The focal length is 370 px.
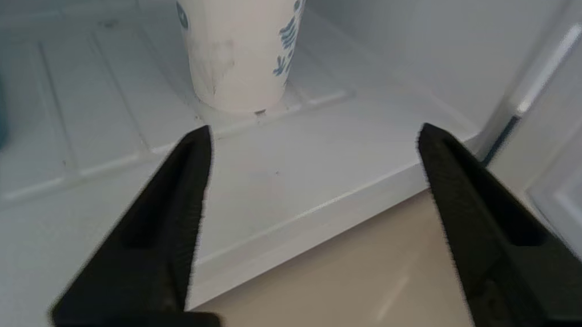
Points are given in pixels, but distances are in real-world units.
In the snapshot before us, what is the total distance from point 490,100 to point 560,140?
0.120ft

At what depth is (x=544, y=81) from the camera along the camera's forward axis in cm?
16.7

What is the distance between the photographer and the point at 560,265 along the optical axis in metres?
0.072

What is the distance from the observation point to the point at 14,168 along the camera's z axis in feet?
0.556

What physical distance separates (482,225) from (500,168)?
0.136 m

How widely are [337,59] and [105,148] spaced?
0.522 ft

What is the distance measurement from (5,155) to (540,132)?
0.252 metres

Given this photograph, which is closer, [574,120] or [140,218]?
[140,218]

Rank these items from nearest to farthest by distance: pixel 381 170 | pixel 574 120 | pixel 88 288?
pixel 88 288, pixel 574 120, pixel 381 170

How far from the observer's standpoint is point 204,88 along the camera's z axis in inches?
8.28

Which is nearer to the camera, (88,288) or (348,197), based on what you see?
(88,288)

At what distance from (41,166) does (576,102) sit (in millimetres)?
241

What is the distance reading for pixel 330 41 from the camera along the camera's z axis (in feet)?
0.878

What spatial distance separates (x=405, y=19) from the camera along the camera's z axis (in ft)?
0.697

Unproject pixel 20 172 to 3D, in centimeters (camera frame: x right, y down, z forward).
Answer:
(-12.5, 0.4, 16.9)

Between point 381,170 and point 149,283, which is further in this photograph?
point 381,170

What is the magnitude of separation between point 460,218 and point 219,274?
0.112 m

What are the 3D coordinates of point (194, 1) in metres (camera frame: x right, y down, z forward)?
(-0.045, -0.075, 0.169)

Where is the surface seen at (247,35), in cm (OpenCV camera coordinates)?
(-2.1, -6.2, 17.9)

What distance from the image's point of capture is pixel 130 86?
0.221 m

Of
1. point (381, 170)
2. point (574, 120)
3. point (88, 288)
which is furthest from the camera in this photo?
point (381, 170)

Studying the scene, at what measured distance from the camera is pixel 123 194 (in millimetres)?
169

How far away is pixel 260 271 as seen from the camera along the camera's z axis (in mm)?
184
